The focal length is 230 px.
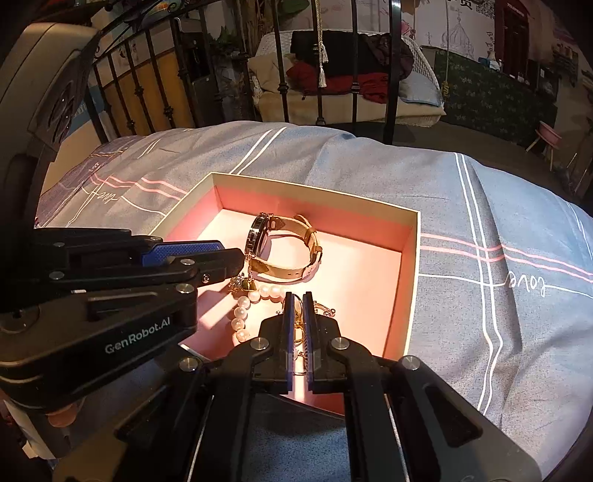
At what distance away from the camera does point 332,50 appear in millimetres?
976

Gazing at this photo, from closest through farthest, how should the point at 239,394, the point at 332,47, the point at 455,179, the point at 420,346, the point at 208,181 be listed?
the point at 239,394, the point at 420,346, the point at 208,181, the point at 455,179, the point at 332,47

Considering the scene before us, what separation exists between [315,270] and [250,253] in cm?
5.3

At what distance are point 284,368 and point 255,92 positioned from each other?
1.34m

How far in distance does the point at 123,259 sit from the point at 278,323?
0.10 meters

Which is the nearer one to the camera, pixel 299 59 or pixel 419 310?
pixel 419 310

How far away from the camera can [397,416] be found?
5.4 cm

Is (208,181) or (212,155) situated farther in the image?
(212,155)

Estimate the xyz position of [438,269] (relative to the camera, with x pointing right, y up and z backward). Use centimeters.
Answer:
(12.5, -2.5, -17.3)

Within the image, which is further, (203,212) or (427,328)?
(203,212)

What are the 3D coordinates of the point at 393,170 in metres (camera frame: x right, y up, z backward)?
(0.124, 0.090, -0.263)

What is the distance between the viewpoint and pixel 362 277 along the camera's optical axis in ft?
0.58

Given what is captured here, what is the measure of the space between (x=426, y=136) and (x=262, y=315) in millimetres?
1808

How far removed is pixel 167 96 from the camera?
61.7 cm

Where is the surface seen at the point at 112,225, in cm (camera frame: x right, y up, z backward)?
(-24.7, 2.0, -23.4)

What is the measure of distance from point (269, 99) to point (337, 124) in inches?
15.34

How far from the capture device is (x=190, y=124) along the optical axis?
0.72m

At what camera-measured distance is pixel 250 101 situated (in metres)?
1.06

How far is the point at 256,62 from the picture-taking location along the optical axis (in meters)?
1.07

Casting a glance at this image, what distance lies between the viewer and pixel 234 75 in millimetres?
1593

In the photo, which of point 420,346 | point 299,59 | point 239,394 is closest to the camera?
point 239,394

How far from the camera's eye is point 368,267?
18.3 centimetres

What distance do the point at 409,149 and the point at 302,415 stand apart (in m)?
0.37
